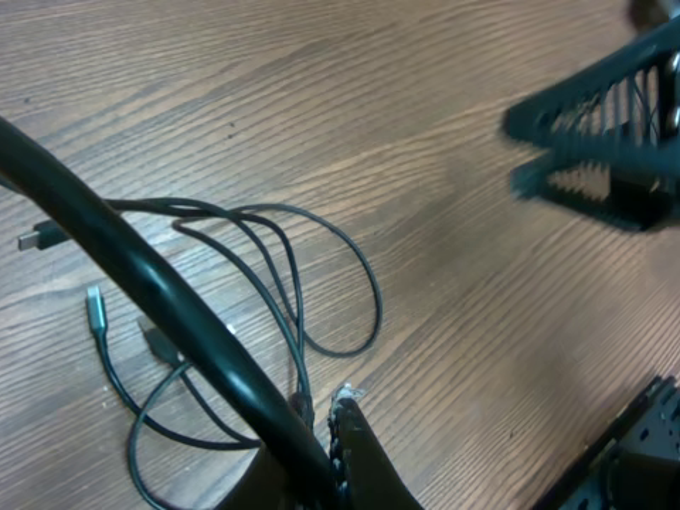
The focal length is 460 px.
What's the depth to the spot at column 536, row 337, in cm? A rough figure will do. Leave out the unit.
47

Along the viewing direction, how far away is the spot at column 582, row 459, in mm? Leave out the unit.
456

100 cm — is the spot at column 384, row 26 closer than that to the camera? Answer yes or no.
yes

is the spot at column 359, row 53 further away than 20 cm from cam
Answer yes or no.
yes

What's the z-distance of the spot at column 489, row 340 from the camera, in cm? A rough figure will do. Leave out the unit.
45

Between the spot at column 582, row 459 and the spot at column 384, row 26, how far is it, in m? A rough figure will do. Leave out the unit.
0.49

